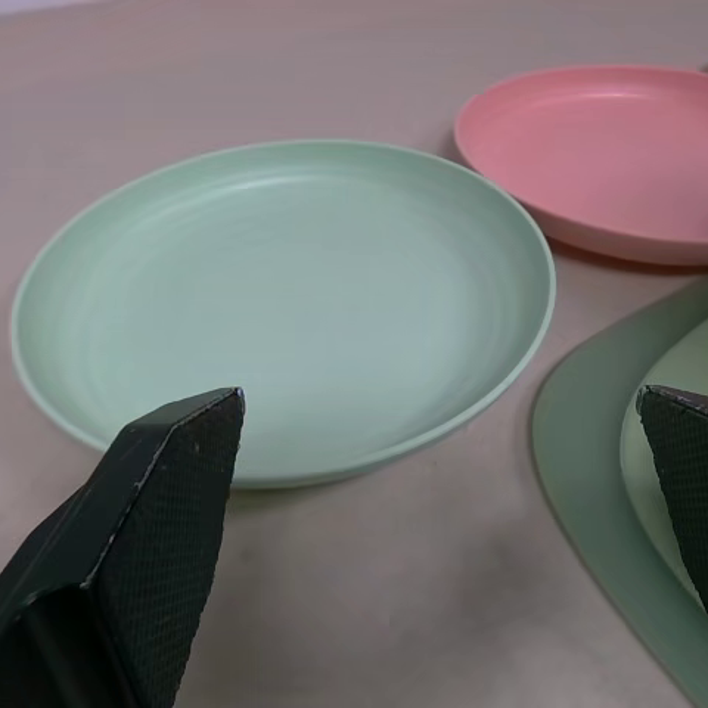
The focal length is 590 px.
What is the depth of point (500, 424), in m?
0.191
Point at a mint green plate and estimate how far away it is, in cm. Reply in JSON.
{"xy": [286, 297], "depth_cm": 23.6}
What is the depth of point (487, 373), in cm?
19.7
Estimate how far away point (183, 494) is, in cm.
7.6
